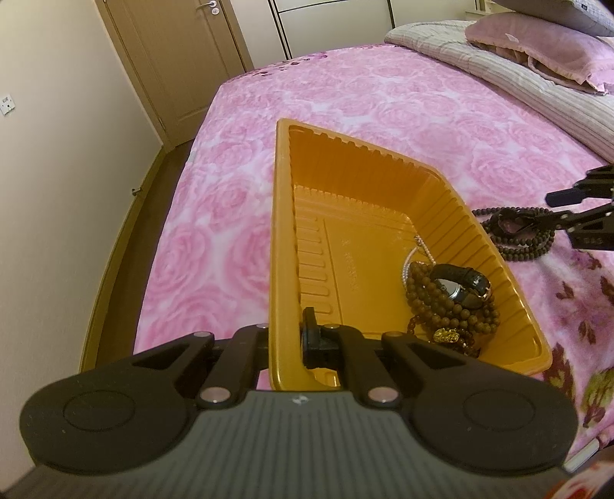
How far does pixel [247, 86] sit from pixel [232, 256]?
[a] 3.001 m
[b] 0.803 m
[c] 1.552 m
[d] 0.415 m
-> b
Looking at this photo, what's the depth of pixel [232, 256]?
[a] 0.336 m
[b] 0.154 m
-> a
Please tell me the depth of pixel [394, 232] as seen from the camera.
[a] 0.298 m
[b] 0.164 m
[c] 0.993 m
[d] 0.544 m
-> a
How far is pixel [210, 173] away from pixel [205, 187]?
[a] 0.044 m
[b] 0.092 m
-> a
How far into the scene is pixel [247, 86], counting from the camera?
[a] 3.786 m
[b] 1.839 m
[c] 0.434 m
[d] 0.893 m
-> d
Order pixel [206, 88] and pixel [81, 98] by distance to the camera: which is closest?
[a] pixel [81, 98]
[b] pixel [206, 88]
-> a
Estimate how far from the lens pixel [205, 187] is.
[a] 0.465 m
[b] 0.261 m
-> a
